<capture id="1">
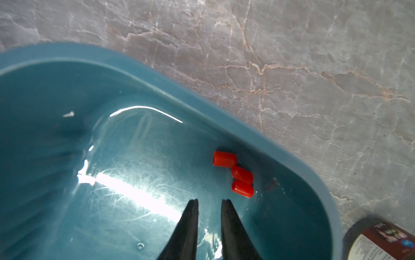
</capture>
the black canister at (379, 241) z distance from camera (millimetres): 129
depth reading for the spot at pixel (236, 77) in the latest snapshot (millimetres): 117
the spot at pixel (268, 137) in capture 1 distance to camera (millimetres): 126
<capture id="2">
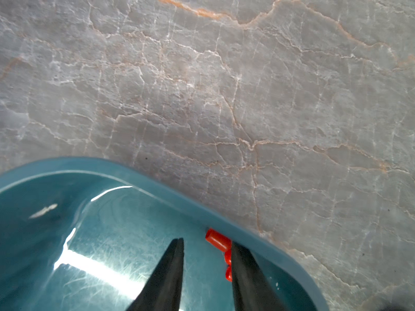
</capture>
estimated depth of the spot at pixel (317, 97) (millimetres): 149
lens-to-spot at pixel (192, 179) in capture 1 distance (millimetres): 121
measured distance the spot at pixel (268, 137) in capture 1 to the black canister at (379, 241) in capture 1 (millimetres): 132
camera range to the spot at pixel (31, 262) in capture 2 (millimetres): 109
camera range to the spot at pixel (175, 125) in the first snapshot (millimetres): 115
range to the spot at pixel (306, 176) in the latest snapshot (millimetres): 146
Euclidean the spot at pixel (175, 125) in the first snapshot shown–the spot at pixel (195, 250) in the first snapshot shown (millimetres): 76
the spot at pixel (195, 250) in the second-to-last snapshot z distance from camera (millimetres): 83
